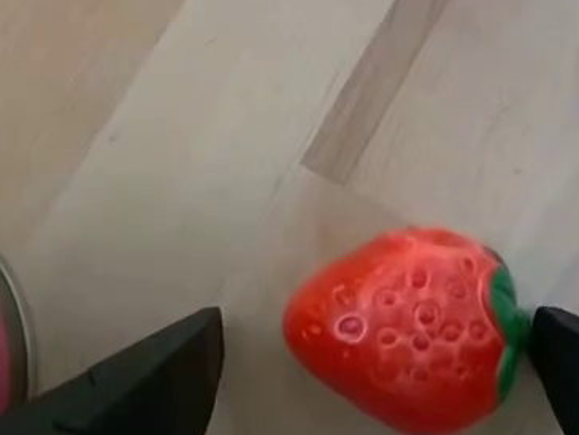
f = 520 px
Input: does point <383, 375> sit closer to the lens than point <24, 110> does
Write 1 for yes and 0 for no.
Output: 1
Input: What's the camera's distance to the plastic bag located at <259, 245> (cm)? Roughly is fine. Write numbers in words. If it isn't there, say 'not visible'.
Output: not visible
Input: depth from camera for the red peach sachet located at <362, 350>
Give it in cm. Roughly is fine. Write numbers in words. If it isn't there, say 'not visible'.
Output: not visible
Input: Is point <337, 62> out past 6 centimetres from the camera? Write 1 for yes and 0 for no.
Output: 1
